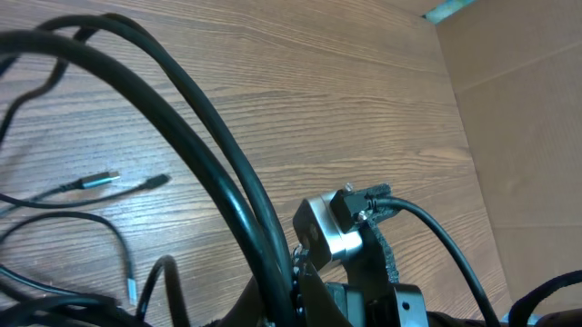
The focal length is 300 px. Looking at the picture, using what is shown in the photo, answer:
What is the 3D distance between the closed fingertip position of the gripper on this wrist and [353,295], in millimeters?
49

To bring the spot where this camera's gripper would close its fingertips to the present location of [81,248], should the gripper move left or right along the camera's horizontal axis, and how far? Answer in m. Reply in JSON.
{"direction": "left", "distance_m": 0.203}

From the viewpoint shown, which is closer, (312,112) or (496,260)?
(312,112)

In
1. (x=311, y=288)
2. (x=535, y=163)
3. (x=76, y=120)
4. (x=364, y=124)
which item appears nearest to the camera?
(x=311, y=288)

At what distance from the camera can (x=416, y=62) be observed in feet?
2.437

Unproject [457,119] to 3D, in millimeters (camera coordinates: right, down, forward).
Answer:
(454, -122, 807)

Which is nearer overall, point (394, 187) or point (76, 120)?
point (76, 120)

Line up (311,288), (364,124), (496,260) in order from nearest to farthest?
(311,288) < (364,124) < (496,260)

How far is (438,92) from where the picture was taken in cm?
77.9

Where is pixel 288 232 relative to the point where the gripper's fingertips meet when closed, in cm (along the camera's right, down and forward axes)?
(-0.4, 6.3, 32.6)

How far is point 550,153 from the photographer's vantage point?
0.674 metres

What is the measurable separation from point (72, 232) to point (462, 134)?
86.7cm

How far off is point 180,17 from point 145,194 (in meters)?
0.244

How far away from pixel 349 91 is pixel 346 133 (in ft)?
0.298

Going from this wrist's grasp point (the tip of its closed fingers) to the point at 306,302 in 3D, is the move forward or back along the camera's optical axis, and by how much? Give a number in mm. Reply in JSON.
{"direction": "back", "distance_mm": 32}

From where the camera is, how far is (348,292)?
5.08 inches

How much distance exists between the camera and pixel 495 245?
2.535 feet

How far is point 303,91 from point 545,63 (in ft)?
1.953

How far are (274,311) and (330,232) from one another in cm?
10.8

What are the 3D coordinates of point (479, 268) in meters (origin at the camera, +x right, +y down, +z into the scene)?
(0.448, 0.250, 0.701)

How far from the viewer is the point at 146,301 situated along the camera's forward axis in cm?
30.4

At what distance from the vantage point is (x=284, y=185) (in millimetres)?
434

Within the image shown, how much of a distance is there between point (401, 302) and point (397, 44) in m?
0.719

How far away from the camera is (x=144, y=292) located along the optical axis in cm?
30.4

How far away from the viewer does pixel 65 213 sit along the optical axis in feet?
0.924

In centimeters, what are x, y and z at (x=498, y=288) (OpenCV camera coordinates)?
(51.5, 31.1, 73.0)

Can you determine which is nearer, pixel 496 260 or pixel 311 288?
pixel 311 288
